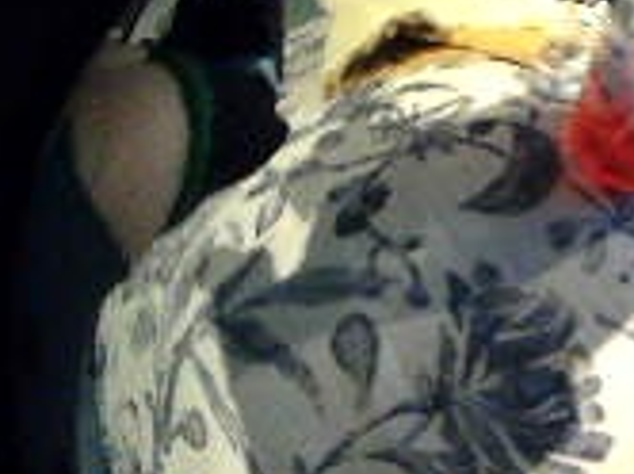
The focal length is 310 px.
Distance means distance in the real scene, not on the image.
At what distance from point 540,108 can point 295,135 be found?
0.160 m

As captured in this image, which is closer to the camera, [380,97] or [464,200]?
[464,200]

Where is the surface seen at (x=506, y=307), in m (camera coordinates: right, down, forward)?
(0.068, 0.025, 0.097)

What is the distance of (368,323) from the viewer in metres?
0.120

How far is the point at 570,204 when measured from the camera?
109mm

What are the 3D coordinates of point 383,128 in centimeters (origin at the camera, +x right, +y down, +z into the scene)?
(3.4, -6.6, 18.8)

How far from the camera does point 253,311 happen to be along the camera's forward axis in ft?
0.497

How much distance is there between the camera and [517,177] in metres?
0.129

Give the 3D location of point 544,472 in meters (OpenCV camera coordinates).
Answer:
(0.063, 0.075, 0.059)

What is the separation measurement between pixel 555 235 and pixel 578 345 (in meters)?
0.051

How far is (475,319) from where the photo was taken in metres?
0.100

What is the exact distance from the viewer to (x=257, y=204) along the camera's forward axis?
0.196m

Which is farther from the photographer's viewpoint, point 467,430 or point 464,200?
point 464,200

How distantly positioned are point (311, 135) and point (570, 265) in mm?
178

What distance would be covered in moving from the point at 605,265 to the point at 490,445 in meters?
0.088

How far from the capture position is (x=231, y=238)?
191 mm

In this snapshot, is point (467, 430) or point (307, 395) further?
point (307, 395)

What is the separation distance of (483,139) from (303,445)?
16.9cm

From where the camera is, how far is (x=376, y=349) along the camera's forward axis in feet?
0.367

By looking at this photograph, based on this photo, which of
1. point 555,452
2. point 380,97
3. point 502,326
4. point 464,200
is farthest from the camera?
point 380,97

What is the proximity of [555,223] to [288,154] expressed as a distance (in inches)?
6.56

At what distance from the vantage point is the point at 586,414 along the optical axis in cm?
6.2

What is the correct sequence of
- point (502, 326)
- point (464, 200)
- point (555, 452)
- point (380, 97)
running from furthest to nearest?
1. point (380, 97)
2. point (464, 200)
3. point (502, 326)
4. point (555, 452)
